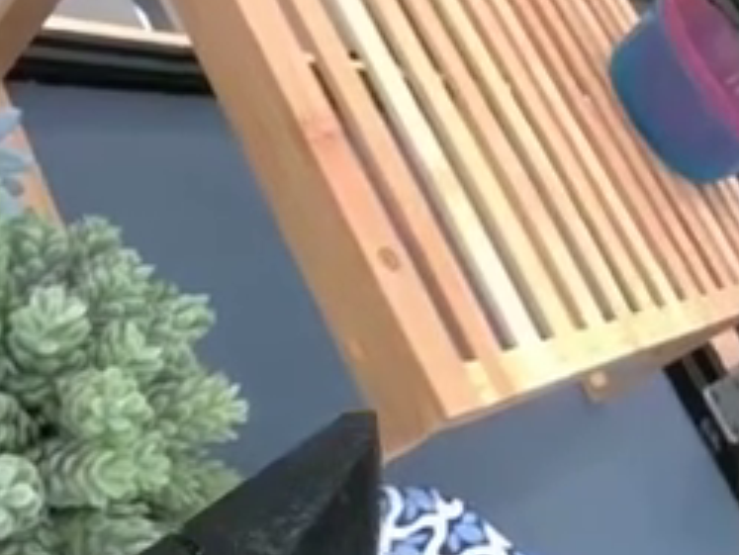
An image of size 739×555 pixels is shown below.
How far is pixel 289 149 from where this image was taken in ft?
1.077

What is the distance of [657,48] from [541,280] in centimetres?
20.3

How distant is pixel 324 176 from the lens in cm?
32.0

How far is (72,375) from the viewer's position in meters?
0.262

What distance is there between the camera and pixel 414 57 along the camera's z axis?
1.300 ft

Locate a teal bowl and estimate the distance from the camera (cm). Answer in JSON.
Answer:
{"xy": [663, 108], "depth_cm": 51.5}

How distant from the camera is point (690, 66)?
1.633 ft

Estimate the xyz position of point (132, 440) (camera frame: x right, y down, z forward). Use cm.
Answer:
(-6.0, 4.2, 25.5)

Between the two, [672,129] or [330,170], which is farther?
[672,129]

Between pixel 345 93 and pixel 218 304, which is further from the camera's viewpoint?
pixel 218 304

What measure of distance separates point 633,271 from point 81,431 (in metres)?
0.274

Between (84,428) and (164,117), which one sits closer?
(84,428)

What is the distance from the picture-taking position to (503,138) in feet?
1.352

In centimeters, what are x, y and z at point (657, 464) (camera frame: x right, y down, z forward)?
(21.5, 13.9, 69.5)

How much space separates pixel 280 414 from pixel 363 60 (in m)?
0.196

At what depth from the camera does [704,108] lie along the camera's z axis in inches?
19.69

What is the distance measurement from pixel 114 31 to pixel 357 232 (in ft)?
0.922

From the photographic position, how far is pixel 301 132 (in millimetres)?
325
